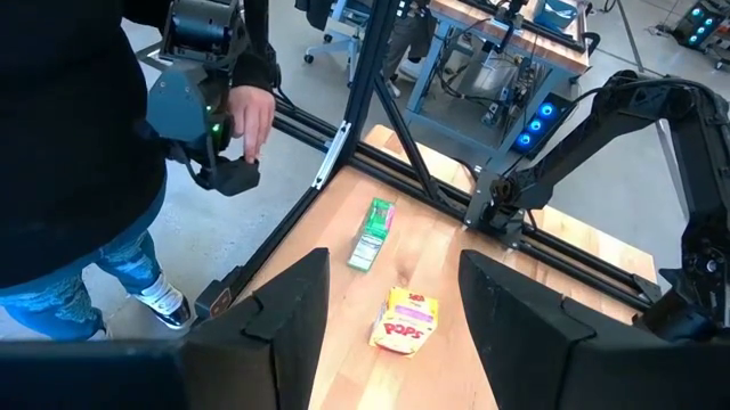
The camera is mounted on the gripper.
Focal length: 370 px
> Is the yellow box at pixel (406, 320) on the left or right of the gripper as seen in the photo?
The yellow box at pixel (406, 320)? right.
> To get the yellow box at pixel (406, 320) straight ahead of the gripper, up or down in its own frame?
Go down.
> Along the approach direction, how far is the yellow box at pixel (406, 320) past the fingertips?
Roughly 327 mm.
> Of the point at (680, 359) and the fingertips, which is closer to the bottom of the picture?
The point at (680, 359) is nearer the bottom of the picture than the fingertips.
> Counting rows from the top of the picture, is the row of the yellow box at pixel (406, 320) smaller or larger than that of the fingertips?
The row number is larger for the yellow box at pixel (406, 320).
